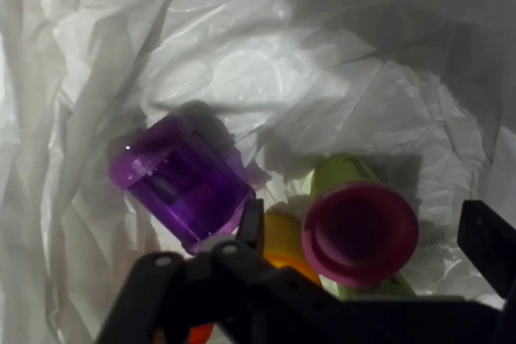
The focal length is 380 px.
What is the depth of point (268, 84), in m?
0.185
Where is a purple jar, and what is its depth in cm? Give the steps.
Position in the image: (169, 170)
Edge pixels: (153, 214), (215, 155)
Span in pixels = sqrt((215 - 153)^2 + (214 - 155)^2) = 86 px
Real span: about 4.0 cm
Depth = focal length * real span / span in pixels = 380 * 4.0 / 86 = 17.7 cm
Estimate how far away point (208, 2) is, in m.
0.171
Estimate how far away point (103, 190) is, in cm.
18.5
